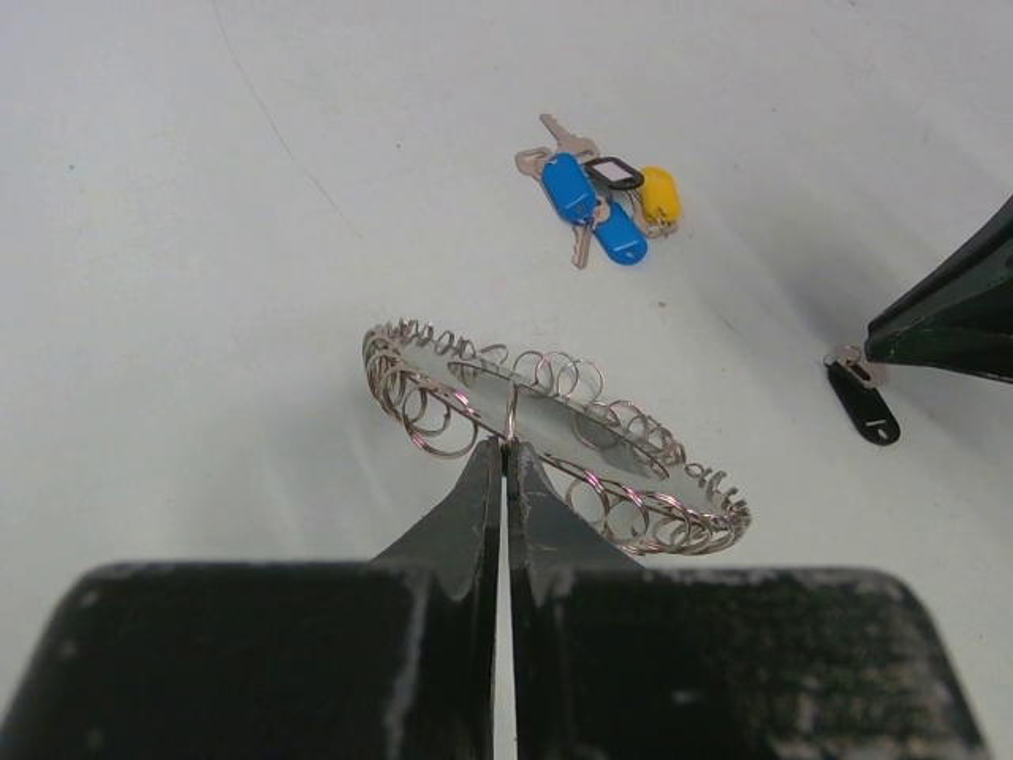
(1) Hit the yellow key at (662,206) from its right side, as seen in the image: would it move toward the picture's middle?
Solution: yes
(2) Which border of the frame, left or right, lies furthest from the yellow key at (662,206)?
Solution: left
